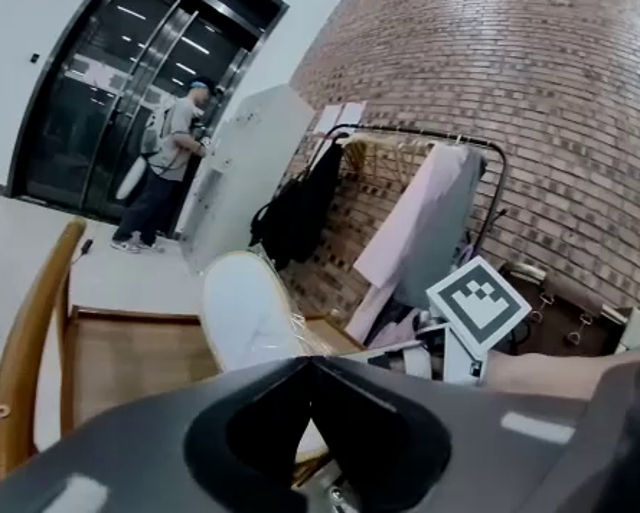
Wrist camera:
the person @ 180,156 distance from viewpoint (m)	1.57
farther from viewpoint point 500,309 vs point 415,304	point 415,304
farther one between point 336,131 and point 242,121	point 242,121
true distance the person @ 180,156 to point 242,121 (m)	0.69
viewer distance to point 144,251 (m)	1.76
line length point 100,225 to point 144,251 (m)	0.68
